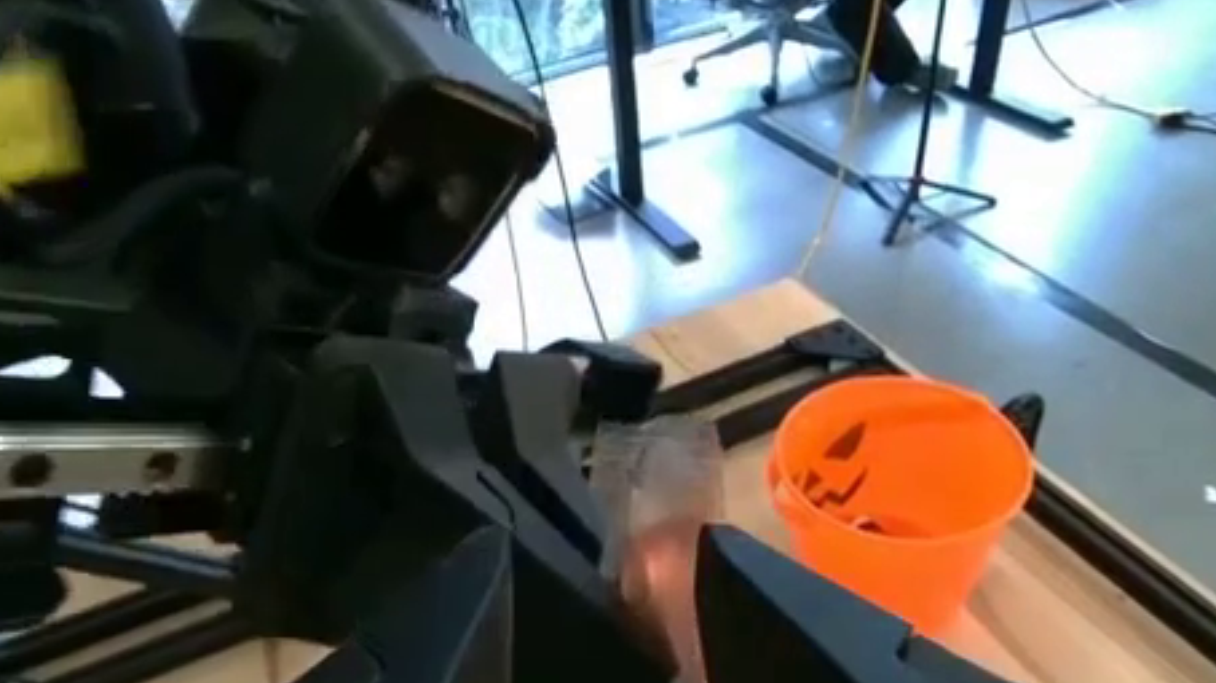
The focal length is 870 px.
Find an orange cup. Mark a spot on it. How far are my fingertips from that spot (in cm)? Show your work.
Where the fingertips would meet: pixel (620, 559), depth ≈ 10.9 cm
Orange cup: pixel (898, 478), depth ≈ 61.0 cm
Forward = object depth - fingertip depth = 61.0 - 10.9 = 50.1 cm
Right of the fingertips ≈ 24.4 cm
Down from the fingertips ≈ 2.8 cm
Distance = √(forward² + right² + down²) = √(50.1² + 24.4² + 2.8²) = 55.8 cm
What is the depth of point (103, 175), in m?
0.193
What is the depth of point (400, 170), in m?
0.171
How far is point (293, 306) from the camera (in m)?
0.169
